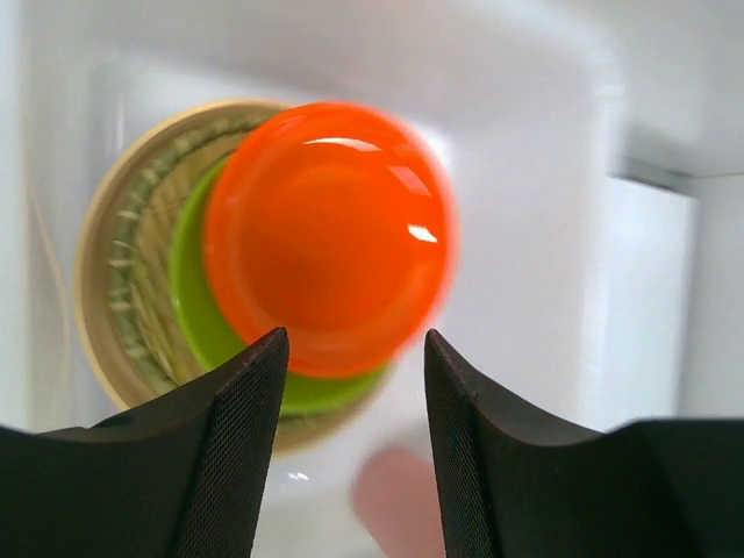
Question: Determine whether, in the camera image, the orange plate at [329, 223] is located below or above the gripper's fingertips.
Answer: Above

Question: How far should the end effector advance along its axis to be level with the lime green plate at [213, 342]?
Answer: 3.6 cm

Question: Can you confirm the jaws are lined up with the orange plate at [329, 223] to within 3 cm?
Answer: No

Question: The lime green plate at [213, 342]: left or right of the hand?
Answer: Left

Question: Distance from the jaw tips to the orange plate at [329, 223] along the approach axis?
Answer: 10.1 cm

